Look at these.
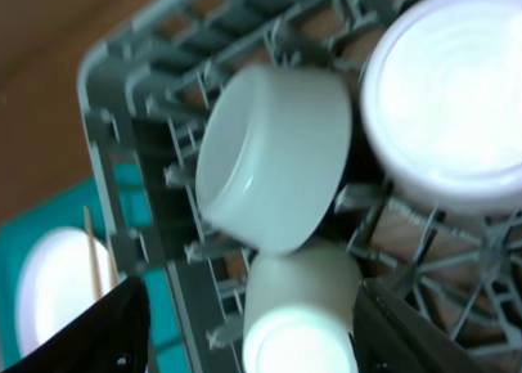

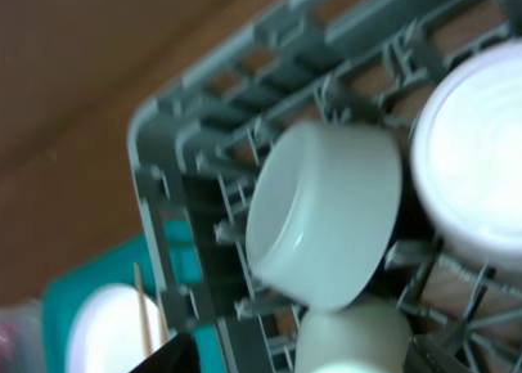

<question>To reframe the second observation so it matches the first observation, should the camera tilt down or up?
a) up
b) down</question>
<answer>b</answer>
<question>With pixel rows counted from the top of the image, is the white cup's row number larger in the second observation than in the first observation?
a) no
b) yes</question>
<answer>b</answer>
